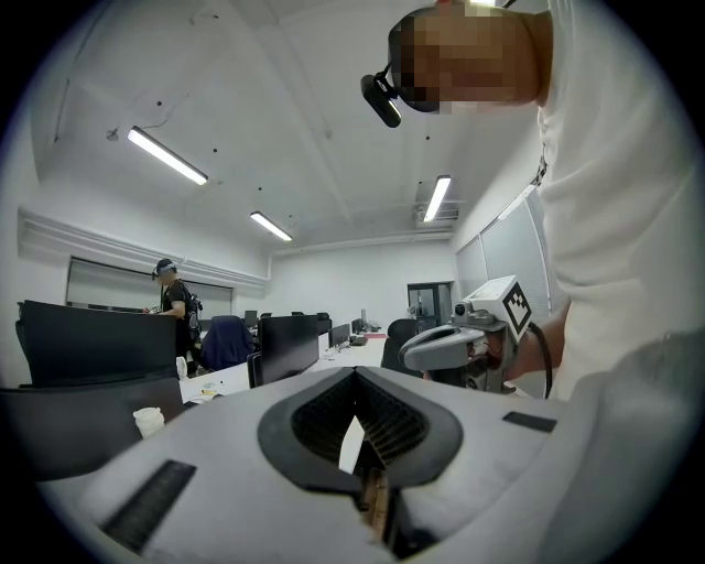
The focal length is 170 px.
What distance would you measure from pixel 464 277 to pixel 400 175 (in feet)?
8.044

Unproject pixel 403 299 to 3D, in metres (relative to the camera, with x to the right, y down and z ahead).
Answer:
(1.182, 0.399, 3.881)

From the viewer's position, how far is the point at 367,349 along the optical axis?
76.86 inches

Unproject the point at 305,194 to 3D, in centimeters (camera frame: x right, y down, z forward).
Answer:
(-98.8, -179.1, 307.2)

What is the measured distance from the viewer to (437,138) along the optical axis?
1.955 meters

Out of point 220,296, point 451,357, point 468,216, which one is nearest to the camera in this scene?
point 451,357

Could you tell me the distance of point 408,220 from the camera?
407.5 cm

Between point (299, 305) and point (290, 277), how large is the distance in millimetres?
875

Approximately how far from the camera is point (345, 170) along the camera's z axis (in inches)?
101.24

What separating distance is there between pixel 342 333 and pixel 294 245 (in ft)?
10.966

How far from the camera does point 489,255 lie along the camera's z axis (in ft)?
7.273

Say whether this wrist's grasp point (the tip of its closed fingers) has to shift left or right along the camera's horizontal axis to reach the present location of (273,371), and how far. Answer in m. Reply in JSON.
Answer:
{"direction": "left", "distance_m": 0.396}

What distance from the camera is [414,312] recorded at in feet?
11.032

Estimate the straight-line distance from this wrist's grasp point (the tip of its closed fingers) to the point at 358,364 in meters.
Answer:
1.495

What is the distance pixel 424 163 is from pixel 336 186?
5.489 feet

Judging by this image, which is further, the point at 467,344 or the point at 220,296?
the point at 220,296

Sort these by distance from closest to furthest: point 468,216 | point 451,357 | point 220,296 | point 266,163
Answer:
point 451,357
point 266,163
point 468,216
point 220,296

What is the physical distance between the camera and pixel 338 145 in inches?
81.50

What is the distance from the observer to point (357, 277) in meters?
4.176

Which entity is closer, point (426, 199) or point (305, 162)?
point (305, 162)

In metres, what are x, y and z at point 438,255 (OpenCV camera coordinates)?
(2.122, -0.692, 3.883)

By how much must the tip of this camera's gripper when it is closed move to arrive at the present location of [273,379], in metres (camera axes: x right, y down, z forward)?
(-0.397, 0.416, 0.581)

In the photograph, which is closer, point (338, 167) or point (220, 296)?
point (338, 167)

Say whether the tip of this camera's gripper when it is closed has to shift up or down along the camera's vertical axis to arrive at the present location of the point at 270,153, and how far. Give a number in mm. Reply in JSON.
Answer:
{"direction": "up", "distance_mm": 2024}

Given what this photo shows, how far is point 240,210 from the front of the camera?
3.259 meters

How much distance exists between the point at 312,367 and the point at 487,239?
3052mm

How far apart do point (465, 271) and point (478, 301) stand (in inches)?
144.10
